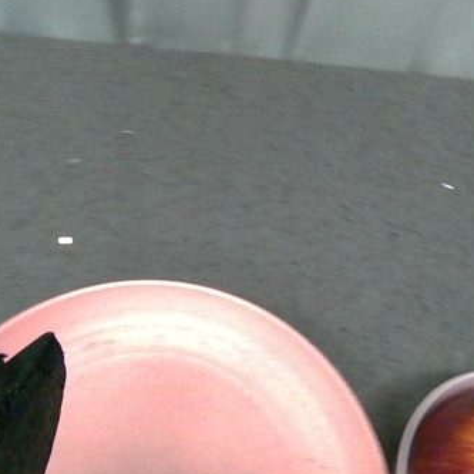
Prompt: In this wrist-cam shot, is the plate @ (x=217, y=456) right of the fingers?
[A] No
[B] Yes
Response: [A]

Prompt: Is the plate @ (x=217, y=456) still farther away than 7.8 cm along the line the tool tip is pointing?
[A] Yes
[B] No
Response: [A]

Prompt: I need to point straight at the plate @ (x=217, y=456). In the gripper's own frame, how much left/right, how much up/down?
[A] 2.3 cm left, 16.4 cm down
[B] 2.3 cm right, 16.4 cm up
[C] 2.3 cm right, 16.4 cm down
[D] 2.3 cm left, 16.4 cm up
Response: [A]

